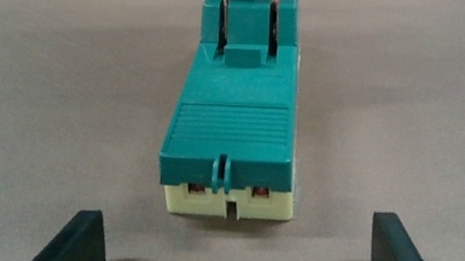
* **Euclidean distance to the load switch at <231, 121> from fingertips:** 4 cm
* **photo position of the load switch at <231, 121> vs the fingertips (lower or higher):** higher
